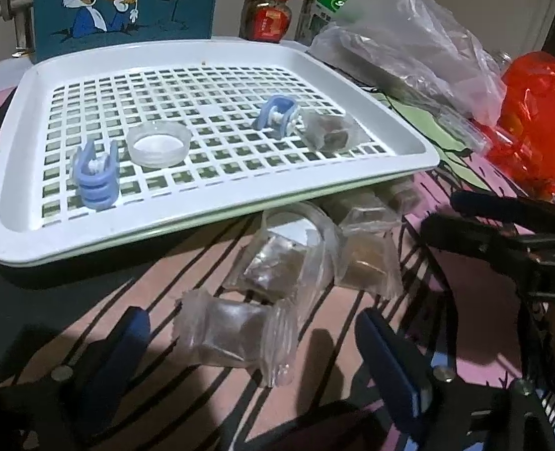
what is distance of point <376, 320> to the camera
Answer in millimeters. Roughly is fine.
101 millimeters
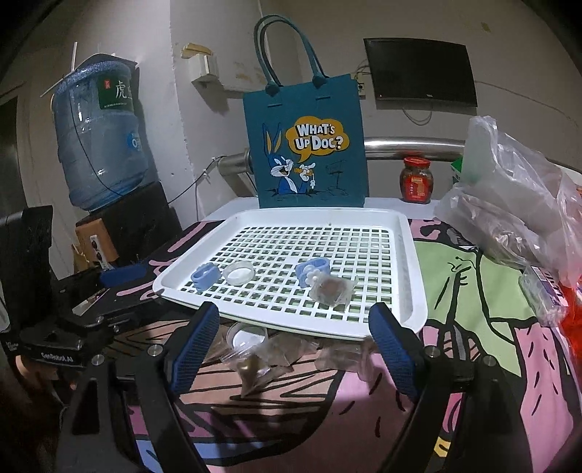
what is distance of point <243, 408> to the camera
Answer in millimeters. Roughly is fine.
141 millimeters
